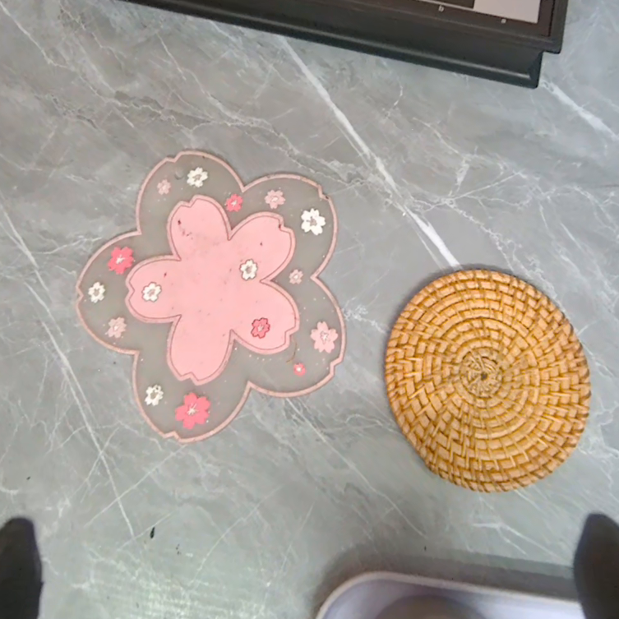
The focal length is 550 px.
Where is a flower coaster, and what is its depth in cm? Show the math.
Pixel: (199, 293)
Edges: (96, 338), (336, 231)
Size in pixels = sqrt((336 - 96)^2 + (338 - 231)^2) = 263 px
Actual size: about 14.7 cm
Distance = focal length * actual size / size in pixels = 550 * 14.7 / 263 = 30.7 cm
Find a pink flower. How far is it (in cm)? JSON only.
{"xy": [193, 409], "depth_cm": 29.7}
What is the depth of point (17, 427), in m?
0.301
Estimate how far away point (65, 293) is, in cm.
31.9
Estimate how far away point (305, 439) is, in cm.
29.4
